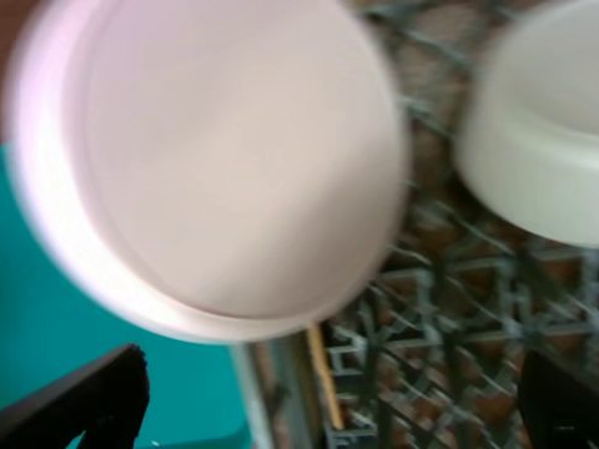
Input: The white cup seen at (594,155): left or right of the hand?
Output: right
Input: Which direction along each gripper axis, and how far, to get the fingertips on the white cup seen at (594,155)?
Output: Right: 9.8 centimetres, then up: 3.1 centimetres, then forward: 7.7 centimetres.
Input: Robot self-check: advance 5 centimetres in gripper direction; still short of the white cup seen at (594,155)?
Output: Yes.
